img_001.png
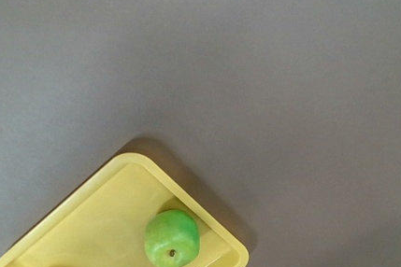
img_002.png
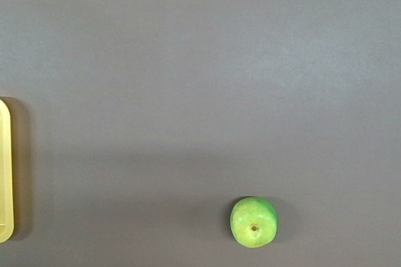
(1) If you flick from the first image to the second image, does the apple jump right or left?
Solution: Right.
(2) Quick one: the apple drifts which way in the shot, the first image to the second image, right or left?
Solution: Right.
